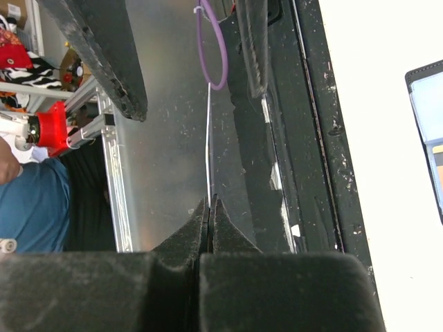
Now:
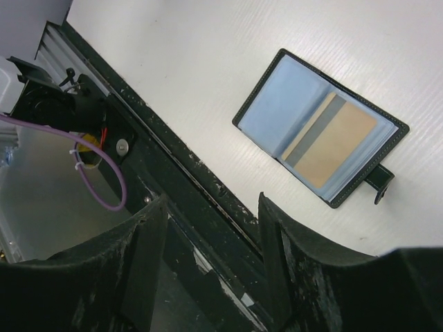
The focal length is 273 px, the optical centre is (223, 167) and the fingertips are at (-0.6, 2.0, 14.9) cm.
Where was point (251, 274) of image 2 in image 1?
[314, 216]
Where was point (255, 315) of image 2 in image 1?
[295, 244]
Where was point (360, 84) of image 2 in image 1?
out of view
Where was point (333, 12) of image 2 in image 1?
out of view
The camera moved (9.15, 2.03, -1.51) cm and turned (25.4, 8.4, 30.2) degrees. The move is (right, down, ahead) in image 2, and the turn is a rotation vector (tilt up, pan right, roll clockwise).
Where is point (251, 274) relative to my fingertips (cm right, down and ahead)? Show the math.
Match in image 1: (314, 216)
Lens distortion: small
Corrected for the turn = (314, 216) rotated by (-25.4, -8.4, -30.2) degrees = (329, 296)
Disparity in x = 329 − 251 = 78 px
Pixels from centre = 329 − 223 = 106 px
Depth = (focal length × move right − pixels from centre × move ahead) / disparity = (273 × 9.15 − 106 × (-1.51)) / 78 = (2497.95 − (-160.06)) / 78 = 2658.01 / 78 = 34.1 cm
Right of the camera = (x − centre x) × depth / focal length = (251 − 223) × 34.1 / 273 = 3.5 cm
Down from the camera = (y − centre y) × depth / focal length = (274 − 167) × 34.1 / 273 = 13.4 cm
Offset = (right, down, depth) − fingertips = (3.5, 13.4, 34.1) − (-0.6, 2.0, 14.9) = (4.1, 11.4, 19.2) cm
Between the fingers? no
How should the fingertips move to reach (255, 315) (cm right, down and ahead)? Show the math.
Match in image 1: (295, 244)
Lens distortion: small
Corrected for the turn = (295, 244) rotated by (-25.4, -8.4, -30.2) degrees = (334, 340)
Disparity in x = 334 − 255 = 79 px
Pixels from centre = 334 − 223 = 111 px
Depth = (focal length × move right − pixels from centre × move ahead) / disparity = (273 × 9.15 − 111 × (-1.51)) / 79 = (2497.95 − (-167.61)) / 79 = 2665.56 / 79 = 33.7 cm
Right of the camera ≈ 4.1 cm
Down from the camera ≈ 18.4 cm
Offset = (right, down, depth) − fingertips = (4.1, 18.4, 33.7) − (-0.6, 2.0, 14.9) = (4.7, 16.4, 18.8) cm
Between the fingers? no
